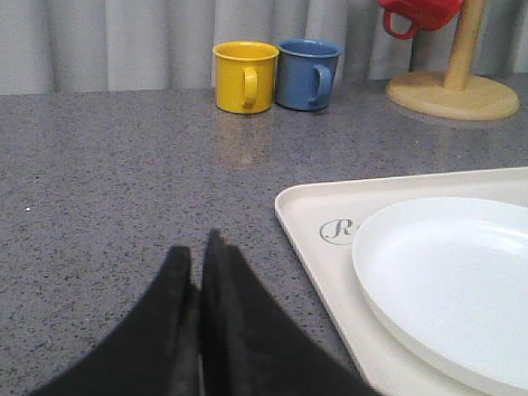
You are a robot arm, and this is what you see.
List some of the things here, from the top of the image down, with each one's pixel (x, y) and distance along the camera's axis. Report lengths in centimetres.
blue mug: [305, 67]; 61.5 cm
yellow mug: [245, 71]; 60.1 cm

